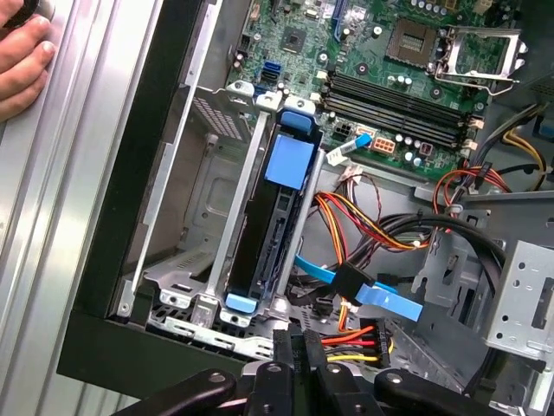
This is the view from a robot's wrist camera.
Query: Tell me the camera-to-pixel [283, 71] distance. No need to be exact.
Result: The camera is 33 cm from pixel [283, 71].
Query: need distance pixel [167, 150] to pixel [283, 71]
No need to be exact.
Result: Straight line: 19 cm.
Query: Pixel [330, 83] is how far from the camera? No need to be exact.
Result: I'd say 32 cm.
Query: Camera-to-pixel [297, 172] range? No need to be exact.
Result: It's about 19 cm away.
